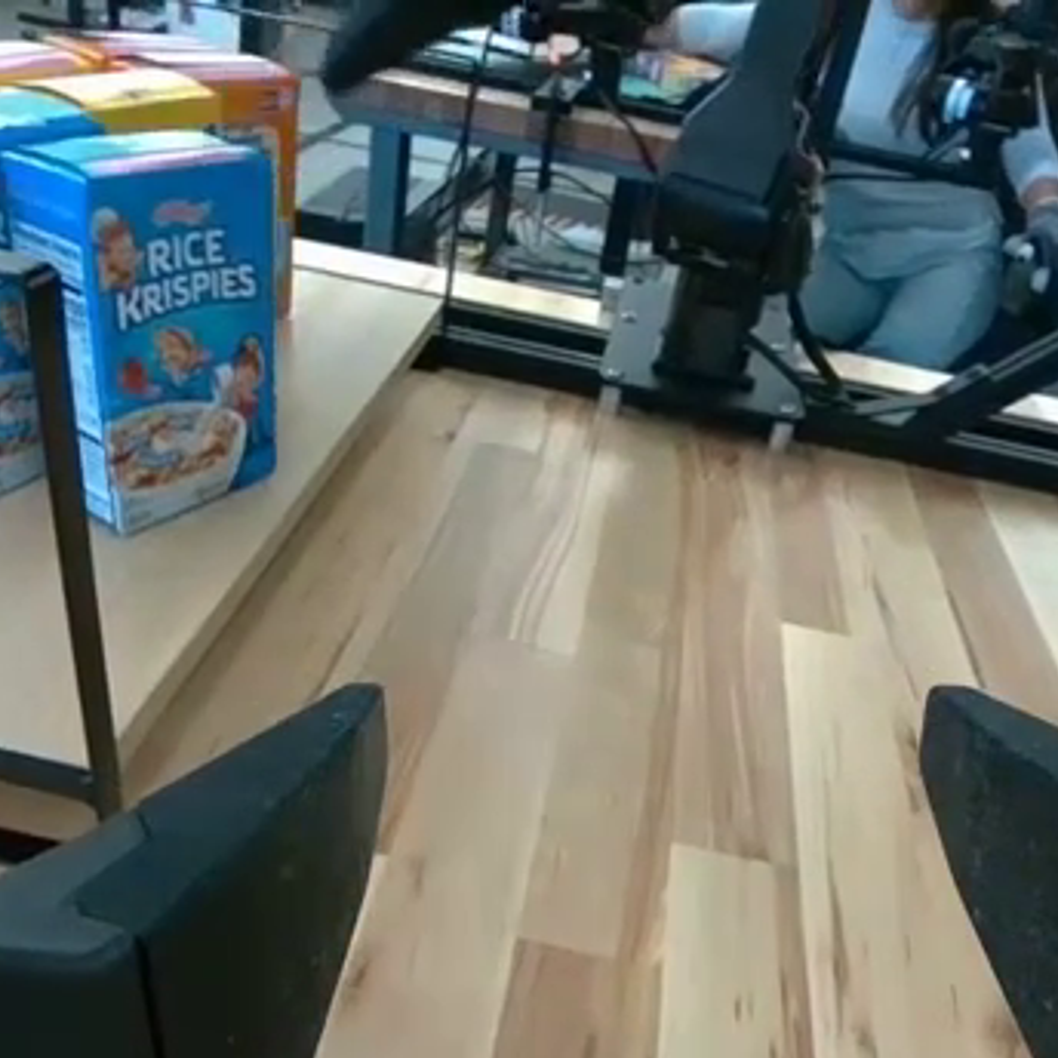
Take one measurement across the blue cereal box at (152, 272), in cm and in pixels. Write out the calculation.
Actual span ~ 12.7 cm
Edge pixels: (134, 137), (185, 509)
Span in the image = sqrt((185 - 134)**2 + (509 - 137)**2) = 375 px
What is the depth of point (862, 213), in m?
1.66
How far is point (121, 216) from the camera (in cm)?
30.2
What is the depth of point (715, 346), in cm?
60.0
